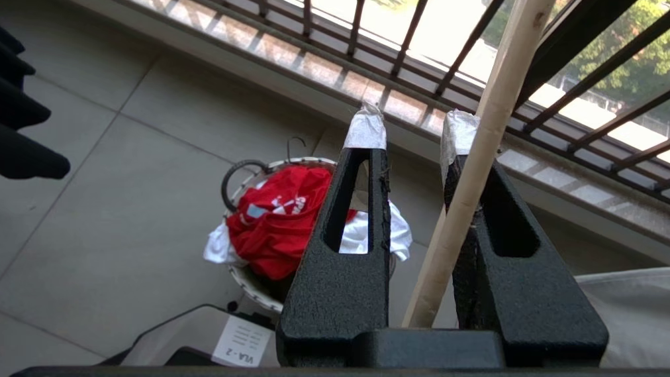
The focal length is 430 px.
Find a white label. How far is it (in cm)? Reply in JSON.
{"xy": [241, 344], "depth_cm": 93.2}
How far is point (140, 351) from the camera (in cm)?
91.0
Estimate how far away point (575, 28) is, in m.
0.783
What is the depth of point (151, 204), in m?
1.241
